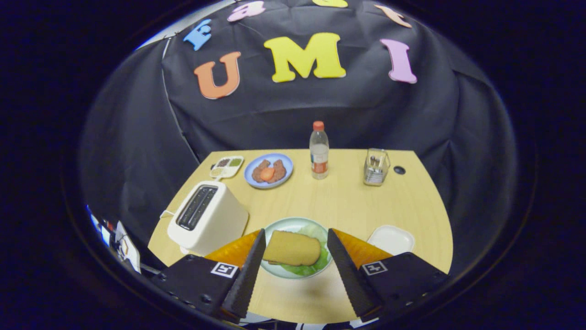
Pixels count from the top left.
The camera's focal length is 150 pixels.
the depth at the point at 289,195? about 491 millimeters
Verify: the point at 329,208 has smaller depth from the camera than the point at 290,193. yep
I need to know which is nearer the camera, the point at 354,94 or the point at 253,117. the point at 354,94
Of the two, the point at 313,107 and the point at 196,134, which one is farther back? the point at 196,134
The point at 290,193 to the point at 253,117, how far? about 523 millimeters
